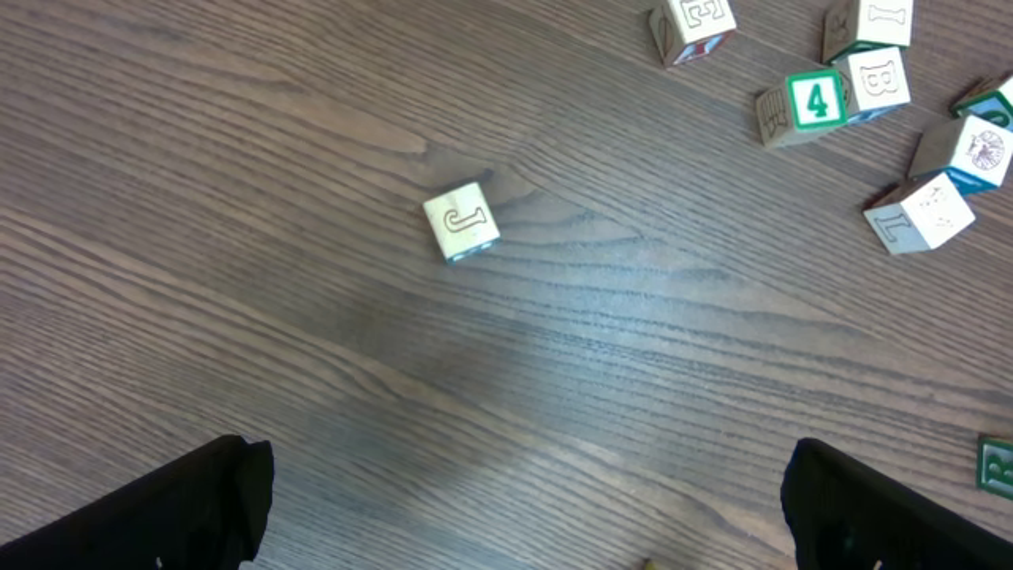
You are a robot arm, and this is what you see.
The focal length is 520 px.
[INFO] the pale wooden cube at [459, 214] real width: 2.9 centimeters
[INFO] the pale wooden cube at [459, 214] depth estimate: 25.5 centimeters
[INFO] the whitish cube at [866, 24] distance from lens: 27.1 centimeters
